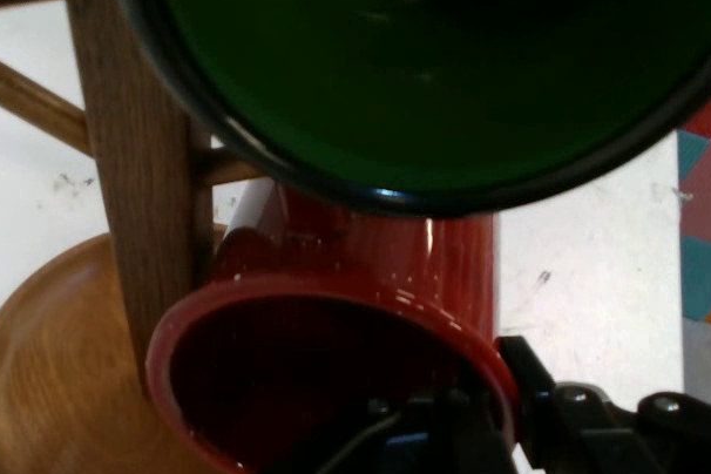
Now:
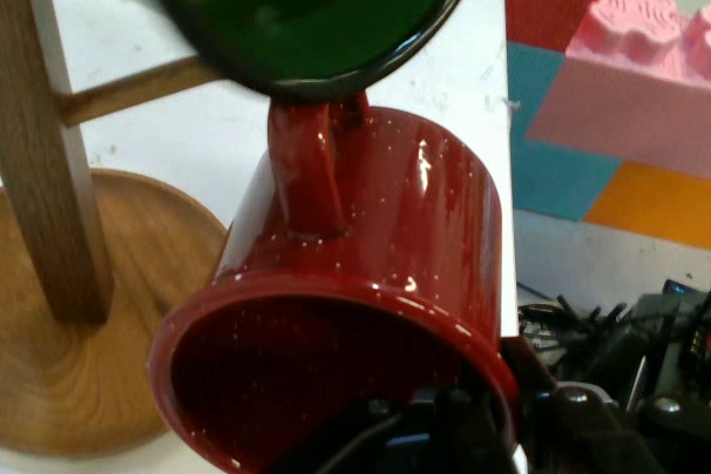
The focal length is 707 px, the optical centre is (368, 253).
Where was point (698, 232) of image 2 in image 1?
out of view
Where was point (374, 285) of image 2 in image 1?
moved
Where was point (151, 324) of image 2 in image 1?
hidden
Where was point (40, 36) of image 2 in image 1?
hidden
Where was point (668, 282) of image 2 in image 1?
out of view
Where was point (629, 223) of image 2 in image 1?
out of view
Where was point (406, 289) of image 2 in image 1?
moved
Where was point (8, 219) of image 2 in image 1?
[110, 270]
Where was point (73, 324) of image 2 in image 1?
hidden
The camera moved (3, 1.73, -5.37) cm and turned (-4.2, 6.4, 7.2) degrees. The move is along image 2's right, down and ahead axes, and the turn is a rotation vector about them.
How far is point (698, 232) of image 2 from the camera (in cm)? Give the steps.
Match in image 1: out of view, so can't triangulate
Depth by eye: about 124.7 cm
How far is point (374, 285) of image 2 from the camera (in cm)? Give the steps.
Match in image 1: it moved, so can't triangulate
Depth by eye: about 14.3 cm
